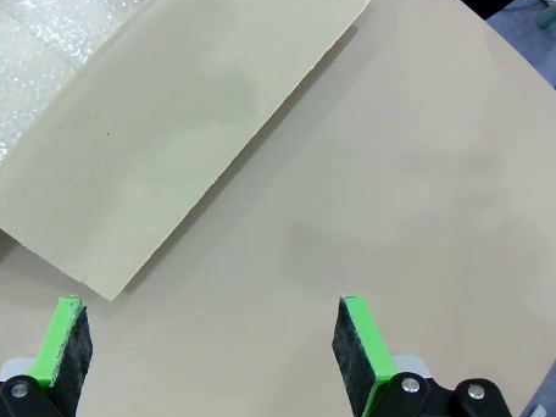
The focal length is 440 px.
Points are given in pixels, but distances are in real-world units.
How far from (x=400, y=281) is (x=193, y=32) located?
0.841 ft

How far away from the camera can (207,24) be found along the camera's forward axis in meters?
0.287

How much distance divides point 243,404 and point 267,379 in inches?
1.14

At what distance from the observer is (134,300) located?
1.101ft

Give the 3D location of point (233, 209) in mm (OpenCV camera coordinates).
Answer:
(-35, 1, 351)

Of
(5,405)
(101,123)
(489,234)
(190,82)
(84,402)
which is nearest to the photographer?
(5,405)

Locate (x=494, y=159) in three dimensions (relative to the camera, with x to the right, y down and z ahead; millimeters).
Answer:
(207, -45, 385)

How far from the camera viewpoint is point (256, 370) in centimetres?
34.1

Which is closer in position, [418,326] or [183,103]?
[183,103]

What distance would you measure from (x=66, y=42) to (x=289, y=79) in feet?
0.674

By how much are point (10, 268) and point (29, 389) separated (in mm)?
300

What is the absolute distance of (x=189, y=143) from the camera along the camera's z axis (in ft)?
1.009

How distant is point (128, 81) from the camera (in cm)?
27.0

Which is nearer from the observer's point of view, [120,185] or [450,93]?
[120,185]

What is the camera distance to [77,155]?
26.6 centimetres

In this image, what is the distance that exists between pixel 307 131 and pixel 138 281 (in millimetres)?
186

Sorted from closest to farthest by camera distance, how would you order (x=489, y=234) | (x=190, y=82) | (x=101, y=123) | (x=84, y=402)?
(x=101, y=123)
(x=190, y=82)
(x=84, y=402)
(x=489, y=234)

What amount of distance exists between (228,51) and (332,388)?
0.913 ft

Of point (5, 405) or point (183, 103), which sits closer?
point (5, 405)

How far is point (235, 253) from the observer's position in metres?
0.348

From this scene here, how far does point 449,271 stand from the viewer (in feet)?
1.207

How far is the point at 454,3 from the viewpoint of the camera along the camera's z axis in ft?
1.308

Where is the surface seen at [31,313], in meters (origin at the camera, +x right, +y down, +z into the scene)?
(-0.206, 0.091, 0.324)
